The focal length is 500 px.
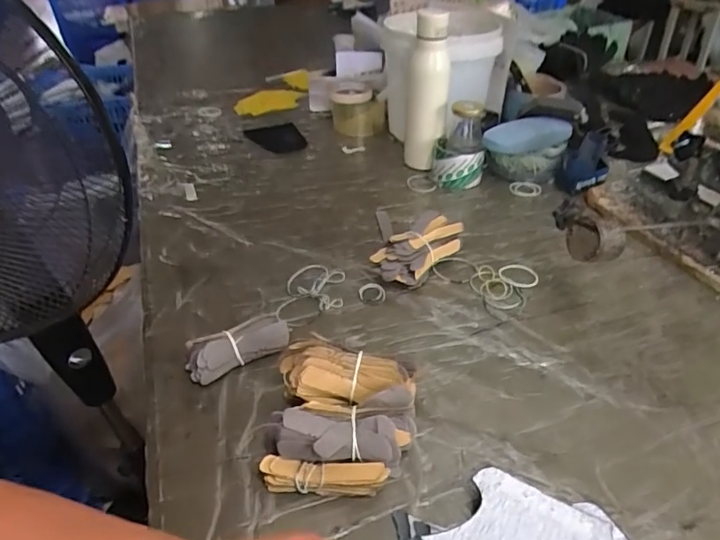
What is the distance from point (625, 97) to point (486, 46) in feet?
1.413

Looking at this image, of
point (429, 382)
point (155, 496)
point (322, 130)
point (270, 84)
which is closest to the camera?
point (155, 496)

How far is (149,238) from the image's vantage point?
2.275 ft

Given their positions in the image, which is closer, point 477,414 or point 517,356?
point 477,414

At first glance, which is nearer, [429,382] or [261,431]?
[261,431]

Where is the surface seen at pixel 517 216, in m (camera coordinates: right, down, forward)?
(0.236, -0.080, 0.746)

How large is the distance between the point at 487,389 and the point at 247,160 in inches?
23.48

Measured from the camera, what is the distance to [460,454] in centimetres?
43.2

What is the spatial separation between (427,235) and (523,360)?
0.192 metres

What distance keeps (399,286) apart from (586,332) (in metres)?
0.215

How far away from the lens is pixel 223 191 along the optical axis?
78.8 cm

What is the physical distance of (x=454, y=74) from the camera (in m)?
0.850

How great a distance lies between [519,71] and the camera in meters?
0.874

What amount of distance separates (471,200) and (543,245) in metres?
0.154

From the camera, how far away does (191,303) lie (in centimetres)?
58.1

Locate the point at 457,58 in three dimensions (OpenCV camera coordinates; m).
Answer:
(0.160, -0.346, 0.819)

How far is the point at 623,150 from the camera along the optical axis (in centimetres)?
90.2

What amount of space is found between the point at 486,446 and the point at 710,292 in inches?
14.76

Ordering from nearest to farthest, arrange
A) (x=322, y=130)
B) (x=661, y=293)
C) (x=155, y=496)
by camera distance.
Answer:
(x=155, y=496) < (x=661, y=293) < (x=322, y=130)

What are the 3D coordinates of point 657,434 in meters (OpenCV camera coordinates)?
(0.266, 0.147, 0.442)

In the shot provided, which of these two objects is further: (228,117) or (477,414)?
(228,117)

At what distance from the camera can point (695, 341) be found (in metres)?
0.532

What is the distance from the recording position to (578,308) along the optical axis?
579 millimetres
